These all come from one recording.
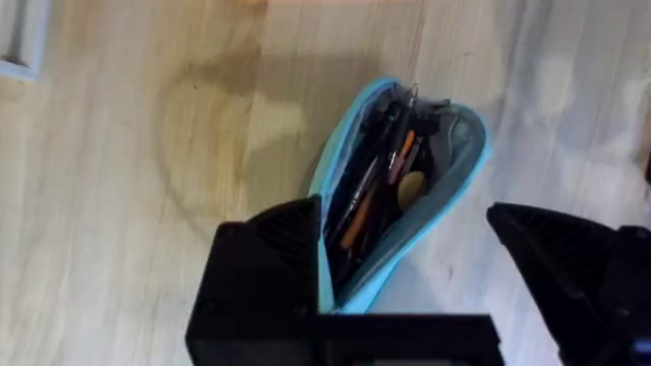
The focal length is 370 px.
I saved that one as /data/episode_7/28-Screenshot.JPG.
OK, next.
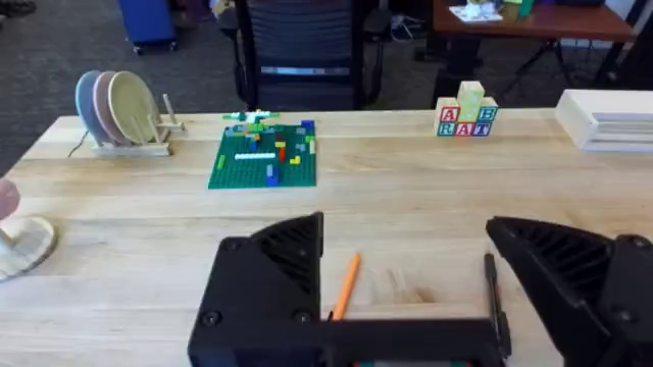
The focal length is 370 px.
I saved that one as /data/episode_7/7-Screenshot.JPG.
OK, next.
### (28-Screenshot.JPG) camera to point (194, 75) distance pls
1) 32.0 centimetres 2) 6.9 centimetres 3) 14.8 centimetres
1

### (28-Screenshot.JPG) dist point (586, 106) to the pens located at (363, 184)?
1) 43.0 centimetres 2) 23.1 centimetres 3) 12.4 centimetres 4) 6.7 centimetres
2

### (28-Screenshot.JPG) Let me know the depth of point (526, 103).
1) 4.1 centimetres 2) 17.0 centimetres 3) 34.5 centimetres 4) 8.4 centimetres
3

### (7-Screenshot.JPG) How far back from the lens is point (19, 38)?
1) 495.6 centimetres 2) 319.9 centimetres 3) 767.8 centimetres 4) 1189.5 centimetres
2

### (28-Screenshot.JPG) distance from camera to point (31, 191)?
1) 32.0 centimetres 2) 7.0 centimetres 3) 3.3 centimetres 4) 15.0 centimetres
1

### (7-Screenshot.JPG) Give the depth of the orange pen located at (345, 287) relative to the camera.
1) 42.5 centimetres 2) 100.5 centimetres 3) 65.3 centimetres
1

